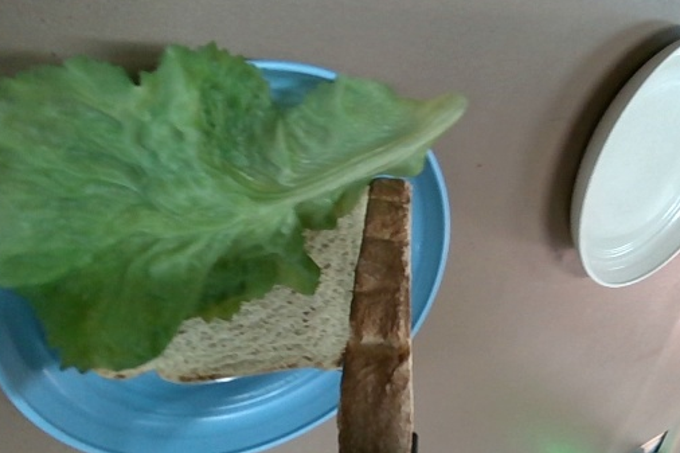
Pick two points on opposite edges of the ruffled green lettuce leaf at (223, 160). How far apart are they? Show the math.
Physical size ~ 10.2 cm
Opposite edges: (223, 50), (223, 316)
Size in pixels = 316 - 50 = 266 px
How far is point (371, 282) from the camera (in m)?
0.148
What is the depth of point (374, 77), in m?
0.240
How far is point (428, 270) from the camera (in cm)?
28.9
